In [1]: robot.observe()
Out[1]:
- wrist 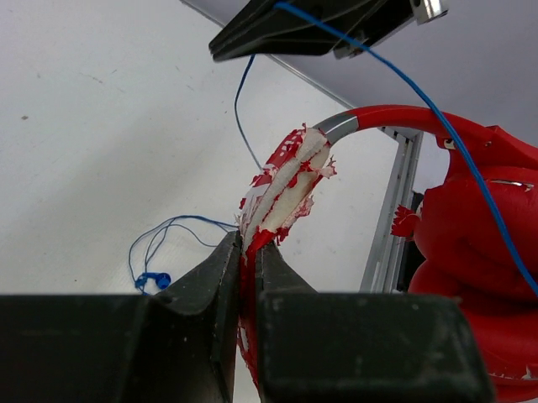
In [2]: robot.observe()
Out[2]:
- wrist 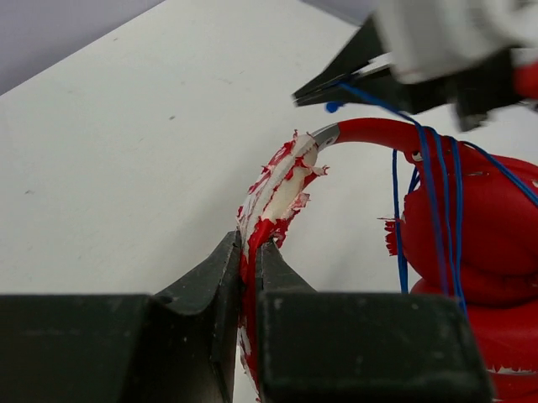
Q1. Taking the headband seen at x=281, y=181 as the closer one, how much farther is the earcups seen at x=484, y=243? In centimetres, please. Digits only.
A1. 2.6

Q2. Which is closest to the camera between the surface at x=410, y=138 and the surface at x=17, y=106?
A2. surface at x=410, y=138

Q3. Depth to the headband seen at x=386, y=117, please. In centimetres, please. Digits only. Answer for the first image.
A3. 13.0

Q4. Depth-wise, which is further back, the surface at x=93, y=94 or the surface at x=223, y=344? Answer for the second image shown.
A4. surface at x=93, y=94

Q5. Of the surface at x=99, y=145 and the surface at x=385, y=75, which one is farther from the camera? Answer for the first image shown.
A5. surface at x=385, y=75

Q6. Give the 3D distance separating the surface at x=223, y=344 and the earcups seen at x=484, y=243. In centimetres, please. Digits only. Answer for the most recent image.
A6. 14.6

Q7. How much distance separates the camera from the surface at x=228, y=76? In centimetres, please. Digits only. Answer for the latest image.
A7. 53.2

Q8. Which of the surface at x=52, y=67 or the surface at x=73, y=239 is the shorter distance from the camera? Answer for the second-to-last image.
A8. surface at x=73, y=239

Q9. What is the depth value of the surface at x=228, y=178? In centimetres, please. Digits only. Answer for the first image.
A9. 46.6

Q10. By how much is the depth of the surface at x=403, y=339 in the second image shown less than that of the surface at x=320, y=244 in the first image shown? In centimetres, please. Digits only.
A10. 43.8

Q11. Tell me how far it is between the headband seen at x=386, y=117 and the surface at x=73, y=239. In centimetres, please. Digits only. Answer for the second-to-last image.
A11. 34.3

